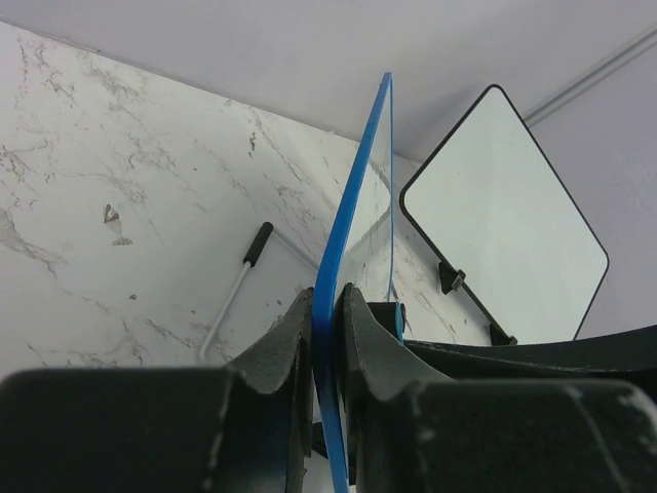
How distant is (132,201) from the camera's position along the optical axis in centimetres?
27.3

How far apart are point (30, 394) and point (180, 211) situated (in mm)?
285

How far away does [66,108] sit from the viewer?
27.1 cm

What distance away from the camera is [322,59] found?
44.2 centimetres

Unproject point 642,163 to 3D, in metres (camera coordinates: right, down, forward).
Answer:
(0.599, -0.164, 0.774)

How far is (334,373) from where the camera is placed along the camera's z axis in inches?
4.70

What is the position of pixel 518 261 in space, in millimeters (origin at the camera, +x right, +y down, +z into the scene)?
(291, 21, 632)

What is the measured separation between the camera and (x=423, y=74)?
558 millimetres

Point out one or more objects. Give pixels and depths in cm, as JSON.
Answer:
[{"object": "black-capped white pen", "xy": [236, 288], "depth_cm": 30.2}]

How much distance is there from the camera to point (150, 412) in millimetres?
32

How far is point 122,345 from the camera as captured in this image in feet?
0.73

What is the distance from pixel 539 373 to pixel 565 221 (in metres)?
0.64

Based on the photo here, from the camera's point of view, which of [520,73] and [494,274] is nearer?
[494,274]

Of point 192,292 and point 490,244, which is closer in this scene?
point 192,292

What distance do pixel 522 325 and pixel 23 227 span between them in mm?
632

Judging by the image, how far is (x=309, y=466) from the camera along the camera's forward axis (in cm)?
27.2

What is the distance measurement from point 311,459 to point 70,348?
0.17 metres

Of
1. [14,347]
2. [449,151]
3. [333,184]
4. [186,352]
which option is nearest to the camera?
[14,347]
